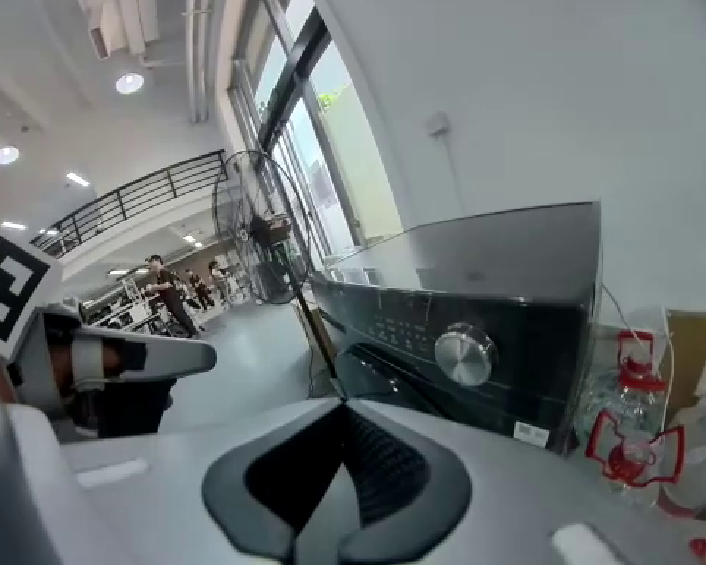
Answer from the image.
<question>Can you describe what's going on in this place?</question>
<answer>This is a wide, fisheye-like view of a bright, white-walled indoor space with tall windows and a railed upper level. A dark appliance with a round metallic knob stands near the gripper, with a large black fan beside it and clear plastic bottles with red handles to the right. In the background, several people are standing near what looks like equipment.</answer>
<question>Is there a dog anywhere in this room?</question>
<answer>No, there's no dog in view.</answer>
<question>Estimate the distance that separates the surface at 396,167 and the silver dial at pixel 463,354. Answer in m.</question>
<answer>~1.14m</answer>
